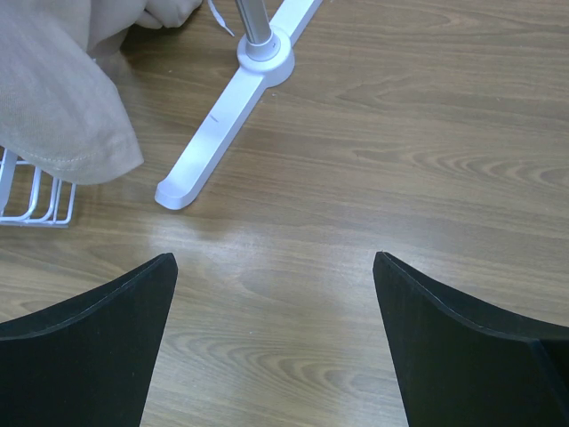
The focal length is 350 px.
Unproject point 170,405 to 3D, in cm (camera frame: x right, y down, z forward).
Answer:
(-10.5, 17.1, 31.2)

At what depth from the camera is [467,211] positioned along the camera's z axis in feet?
1.067

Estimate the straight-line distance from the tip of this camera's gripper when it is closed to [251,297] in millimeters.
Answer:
188

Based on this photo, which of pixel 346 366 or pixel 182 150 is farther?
pixel 182 150

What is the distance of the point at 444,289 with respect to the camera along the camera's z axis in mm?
99

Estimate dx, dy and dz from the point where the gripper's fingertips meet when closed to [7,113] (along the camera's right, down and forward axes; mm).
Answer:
(-126, -68, 14)

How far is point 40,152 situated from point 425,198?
303 millimetres

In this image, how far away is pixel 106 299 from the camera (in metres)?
0.095

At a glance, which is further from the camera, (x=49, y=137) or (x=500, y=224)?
(x=500, y=224)

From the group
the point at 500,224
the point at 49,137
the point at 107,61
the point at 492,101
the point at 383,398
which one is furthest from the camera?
the point at 107,61

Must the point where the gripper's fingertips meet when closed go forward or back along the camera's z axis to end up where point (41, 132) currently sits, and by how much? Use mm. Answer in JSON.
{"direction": "forward", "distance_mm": 28}

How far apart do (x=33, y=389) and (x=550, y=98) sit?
440mm

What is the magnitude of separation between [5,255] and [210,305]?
0.226 meters

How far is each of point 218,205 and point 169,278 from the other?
0.211 m

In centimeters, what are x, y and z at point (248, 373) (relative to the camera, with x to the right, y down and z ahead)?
(-3.5, 14.2, 31.2)

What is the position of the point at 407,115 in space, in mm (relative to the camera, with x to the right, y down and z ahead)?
(122, -101, 351)

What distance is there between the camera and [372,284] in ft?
1.045

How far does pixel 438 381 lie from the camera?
8.6 centimetres

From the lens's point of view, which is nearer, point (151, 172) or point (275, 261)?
point (275, 261)

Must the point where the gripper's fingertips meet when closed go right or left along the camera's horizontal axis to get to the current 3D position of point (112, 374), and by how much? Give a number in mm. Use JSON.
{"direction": "left", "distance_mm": 42}

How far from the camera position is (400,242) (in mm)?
325

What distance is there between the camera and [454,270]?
0.315 metres

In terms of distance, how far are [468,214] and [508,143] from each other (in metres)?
0.083

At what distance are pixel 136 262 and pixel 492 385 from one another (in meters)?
0.337

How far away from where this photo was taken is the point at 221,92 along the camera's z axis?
376mm

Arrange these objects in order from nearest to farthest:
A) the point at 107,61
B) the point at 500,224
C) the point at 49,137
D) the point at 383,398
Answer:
the point at 49,137
the point at 383,398
the point at 500,224
the point at 107,61

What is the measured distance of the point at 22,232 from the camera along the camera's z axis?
362 millimetres
